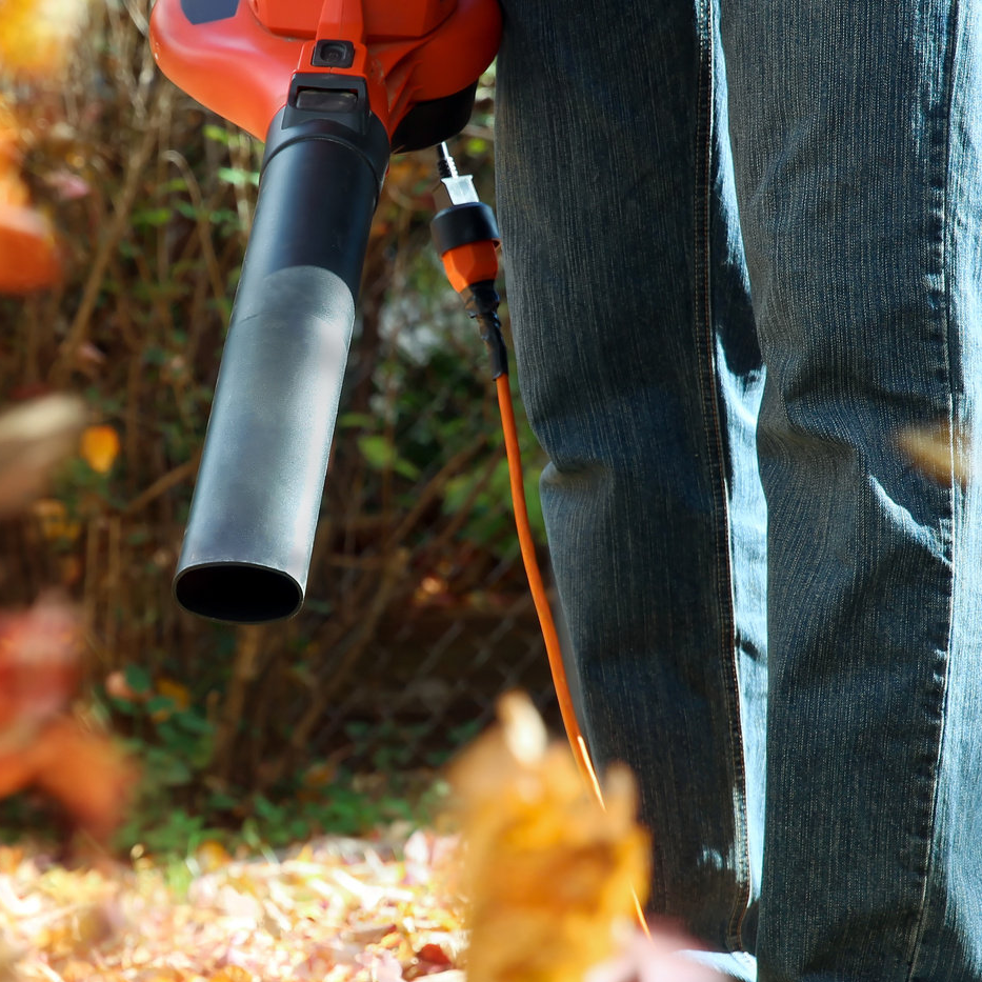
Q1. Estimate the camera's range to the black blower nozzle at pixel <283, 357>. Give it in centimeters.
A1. 141.3 centimeters

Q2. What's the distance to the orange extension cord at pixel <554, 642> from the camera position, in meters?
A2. 1.803 meters

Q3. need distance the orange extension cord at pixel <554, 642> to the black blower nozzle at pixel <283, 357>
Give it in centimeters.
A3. 46.9 centimeters

